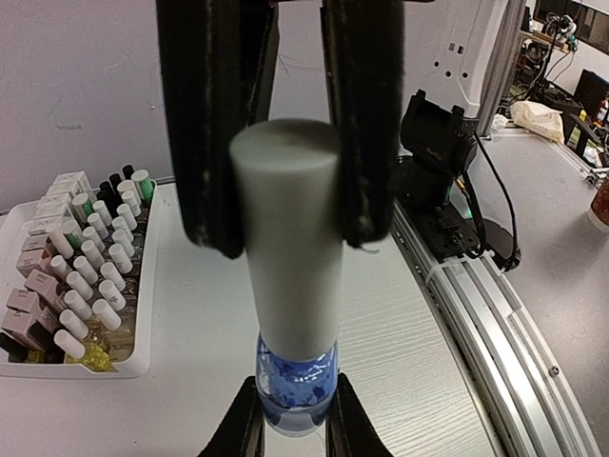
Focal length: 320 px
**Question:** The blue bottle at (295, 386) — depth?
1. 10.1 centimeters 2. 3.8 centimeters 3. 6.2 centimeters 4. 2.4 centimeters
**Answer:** 3

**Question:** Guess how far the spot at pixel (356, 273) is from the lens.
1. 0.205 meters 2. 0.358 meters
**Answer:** 2

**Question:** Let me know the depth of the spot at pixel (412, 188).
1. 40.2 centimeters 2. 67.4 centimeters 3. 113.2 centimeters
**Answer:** 1

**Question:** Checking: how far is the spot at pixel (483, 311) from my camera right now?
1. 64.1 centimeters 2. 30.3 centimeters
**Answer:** 2

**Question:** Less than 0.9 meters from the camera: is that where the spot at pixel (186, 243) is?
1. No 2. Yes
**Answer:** 2

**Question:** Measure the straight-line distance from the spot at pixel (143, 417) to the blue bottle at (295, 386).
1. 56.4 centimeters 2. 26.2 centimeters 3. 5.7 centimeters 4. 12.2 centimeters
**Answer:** 2

